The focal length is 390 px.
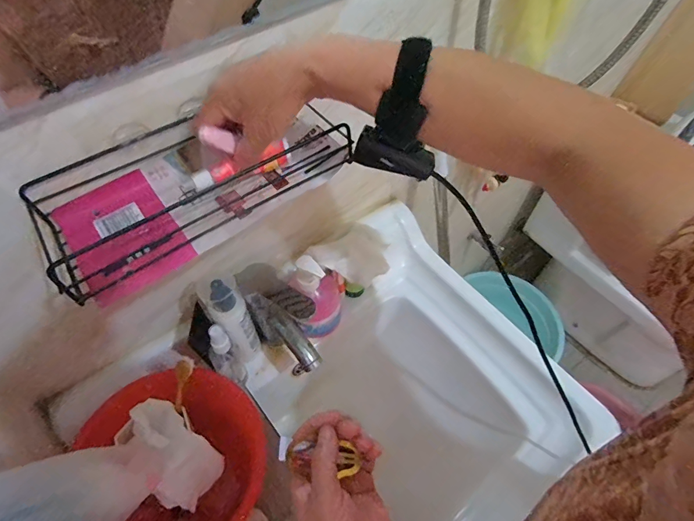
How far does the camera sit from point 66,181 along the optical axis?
0.333 meters

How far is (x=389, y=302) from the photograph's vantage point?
67.0 cm

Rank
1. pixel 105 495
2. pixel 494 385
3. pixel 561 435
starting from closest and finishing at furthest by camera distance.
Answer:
pixel 105 495 → pixel 561 435 → pixel 494 385

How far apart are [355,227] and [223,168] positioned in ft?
0.809

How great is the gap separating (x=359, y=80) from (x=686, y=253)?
223mm

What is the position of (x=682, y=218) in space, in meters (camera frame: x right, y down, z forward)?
(0.182, -0.023, 0.214)

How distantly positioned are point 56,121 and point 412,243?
51.6 centimetres

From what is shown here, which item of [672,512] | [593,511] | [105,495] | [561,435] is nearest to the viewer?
[672,512]

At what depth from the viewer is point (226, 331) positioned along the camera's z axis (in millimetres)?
491

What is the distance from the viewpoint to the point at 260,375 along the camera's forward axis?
1.934 feet

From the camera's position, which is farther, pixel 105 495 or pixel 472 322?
pixel 472 322

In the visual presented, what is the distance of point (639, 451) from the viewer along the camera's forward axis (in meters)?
0.238

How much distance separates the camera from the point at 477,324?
620 mm

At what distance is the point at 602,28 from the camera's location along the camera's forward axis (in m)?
0.928

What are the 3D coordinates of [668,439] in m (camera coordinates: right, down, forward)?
(0.181, 0.101, 0.223)

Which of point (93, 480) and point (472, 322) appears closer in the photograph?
point (93, 480)

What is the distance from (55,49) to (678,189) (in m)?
0.814

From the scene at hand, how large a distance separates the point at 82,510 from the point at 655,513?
38.7 cm

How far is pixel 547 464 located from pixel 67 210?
621 mm

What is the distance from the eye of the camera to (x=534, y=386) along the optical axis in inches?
22.25

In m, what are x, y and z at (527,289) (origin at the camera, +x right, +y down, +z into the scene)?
(0.597, 0.095, 1.297)

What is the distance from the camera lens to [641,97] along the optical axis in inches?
45.25

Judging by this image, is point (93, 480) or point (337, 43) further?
point (93, 480)
